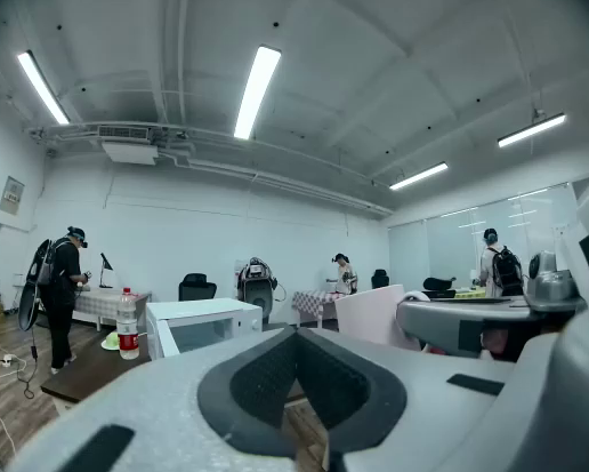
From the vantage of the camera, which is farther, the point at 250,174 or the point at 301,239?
the point at 301,239

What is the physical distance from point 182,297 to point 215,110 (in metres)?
2.722

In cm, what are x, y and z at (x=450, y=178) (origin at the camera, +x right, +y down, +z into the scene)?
(347.9, -131.8, 300.7)

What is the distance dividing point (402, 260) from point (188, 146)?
509.8cm

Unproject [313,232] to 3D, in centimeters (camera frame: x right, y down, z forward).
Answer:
(39.5, -7.4, 360.0)

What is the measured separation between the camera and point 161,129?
6.497 ft

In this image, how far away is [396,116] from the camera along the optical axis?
93.78 inches

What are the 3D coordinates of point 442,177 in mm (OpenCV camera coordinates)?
(3411, -1385, 3190)

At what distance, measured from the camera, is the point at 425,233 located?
348.0 centimetres

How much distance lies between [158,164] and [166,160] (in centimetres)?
15.4

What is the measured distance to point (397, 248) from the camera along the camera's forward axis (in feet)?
13.597

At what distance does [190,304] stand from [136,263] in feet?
8.072

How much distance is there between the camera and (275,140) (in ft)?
9.818

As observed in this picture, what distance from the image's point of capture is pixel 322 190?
3135 mm

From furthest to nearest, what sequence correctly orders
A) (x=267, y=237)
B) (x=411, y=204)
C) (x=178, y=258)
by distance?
(x=411, y=204), (x=267, y=237), (x=178, y=258)

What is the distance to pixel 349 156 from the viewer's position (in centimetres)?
358.6

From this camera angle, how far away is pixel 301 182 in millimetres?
2953

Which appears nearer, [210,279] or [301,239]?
[210,279]

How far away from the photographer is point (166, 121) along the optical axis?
191.8 cm

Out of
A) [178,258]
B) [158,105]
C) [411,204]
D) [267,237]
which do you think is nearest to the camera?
[158,105]

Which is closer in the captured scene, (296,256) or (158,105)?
(158,105)

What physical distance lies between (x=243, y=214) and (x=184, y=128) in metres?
1.658

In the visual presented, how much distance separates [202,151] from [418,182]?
4854 mm
